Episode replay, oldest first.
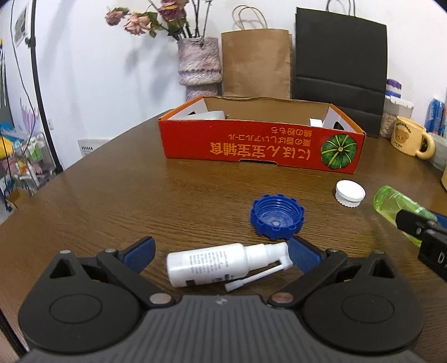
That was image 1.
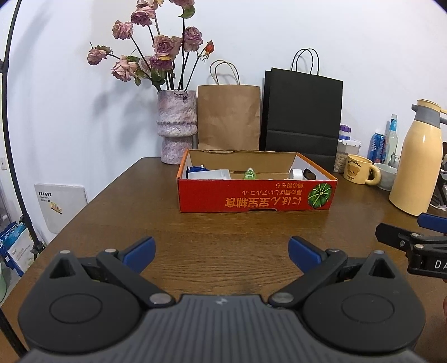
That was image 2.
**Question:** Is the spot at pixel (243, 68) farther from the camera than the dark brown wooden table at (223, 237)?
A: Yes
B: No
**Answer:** A

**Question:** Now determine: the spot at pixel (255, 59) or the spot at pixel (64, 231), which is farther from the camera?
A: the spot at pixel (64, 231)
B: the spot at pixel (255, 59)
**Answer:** B

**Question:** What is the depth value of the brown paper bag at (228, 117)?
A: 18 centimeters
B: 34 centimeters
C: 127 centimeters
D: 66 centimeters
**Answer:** D

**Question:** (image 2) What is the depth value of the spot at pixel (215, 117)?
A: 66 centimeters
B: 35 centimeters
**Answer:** A

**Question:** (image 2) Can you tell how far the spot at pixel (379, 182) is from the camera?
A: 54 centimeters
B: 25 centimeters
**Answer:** A

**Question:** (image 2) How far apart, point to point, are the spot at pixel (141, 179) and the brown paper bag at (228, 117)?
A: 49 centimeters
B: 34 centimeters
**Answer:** B

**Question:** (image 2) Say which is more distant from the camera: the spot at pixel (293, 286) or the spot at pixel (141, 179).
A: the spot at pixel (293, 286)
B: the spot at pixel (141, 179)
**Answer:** B

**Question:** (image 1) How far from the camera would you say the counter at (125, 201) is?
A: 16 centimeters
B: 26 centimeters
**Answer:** B

